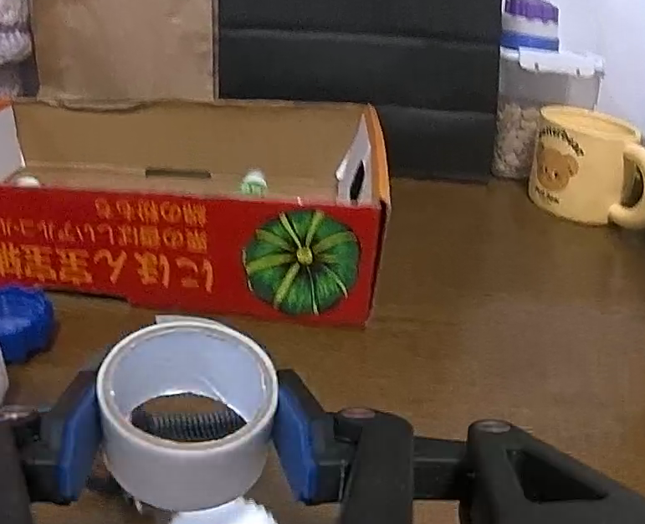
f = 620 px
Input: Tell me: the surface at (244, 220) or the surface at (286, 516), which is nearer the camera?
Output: the surface at (286, 516)
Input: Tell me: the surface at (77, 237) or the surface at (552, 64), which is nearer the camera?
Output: the surface at (77, 237)
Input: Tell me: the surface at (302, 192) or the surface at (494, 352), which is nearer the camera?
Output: the surface at (494, 352)
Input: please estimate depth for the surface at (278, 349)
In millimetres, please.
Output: 309 millimeters
